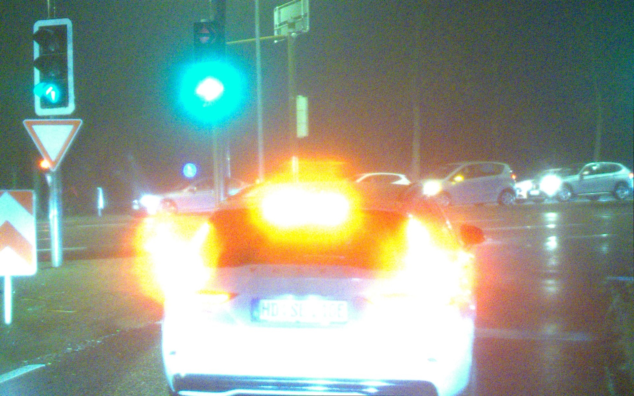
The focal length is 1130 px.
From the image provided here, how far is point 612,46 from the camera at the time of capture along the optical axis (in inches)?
2230

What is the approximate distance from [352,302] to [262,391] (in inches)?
26.1

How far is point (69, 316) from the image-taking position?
1090 cm

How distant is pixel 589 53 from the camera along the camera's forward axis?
190 ft

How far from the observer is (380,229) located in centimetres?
613

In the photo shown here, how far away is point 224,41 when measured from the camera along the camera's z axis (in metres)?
37.7

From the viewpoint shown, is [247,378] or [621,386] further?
[621,386]

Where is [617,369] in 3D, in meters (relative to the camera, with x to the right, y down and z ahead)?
(2.36, 1.36, 8.84)

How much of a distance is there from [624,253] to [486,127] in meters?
48.2

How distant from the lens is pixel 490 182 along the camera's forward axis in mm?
37413

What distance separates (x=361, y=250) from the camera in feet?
20.8

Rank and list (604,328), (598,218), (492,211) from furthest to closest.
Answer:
(492,211)
(598,218)
(604,328)

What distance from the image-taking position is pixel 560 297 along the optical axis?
13105mm

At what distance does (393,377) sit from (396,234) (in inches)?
29.7

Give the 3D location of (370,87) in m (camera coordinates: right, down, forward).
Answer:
(2.60, -4.93, 52.58)

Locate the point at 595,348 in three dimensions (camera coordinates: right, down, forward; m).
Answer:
(2.43, 1.33, 9.79)

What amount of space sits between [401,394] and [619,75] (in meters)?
55.0

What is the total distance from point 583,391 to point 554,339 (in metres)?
2.42

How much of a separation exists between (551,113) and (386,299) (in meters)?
60.5

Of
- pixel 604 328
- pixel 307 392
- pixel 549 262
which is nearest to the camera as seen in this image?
pixel 307 392

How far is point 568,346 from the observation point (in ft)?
32.2

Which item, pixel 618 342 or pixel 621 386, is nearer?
pixel 621 386
